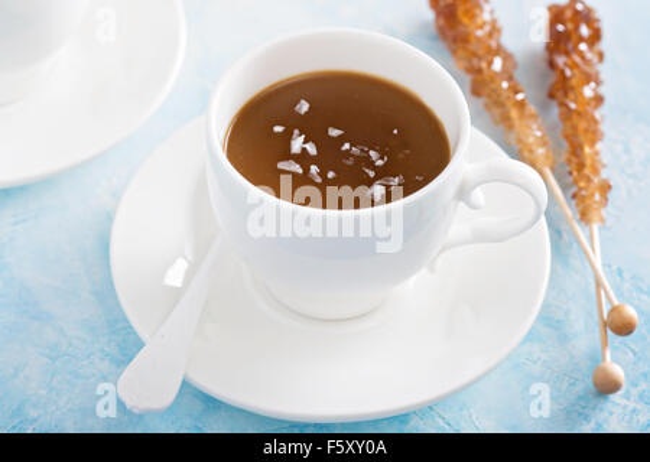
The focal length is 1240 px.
**Question:** Let me know the depth of the spoon handle at (168, 347). I need it in mm.
**Answer:** 379 mm

**Question:** In the actual world, the white saucer at (324, 352) is how far from the spoon handle at (168, 347) in mm?
**Answer:** 49 mm

**Question:** Would you mind estimating how wide the white saucer at (324, 352) is in mm?
**Answer:** 133 mm

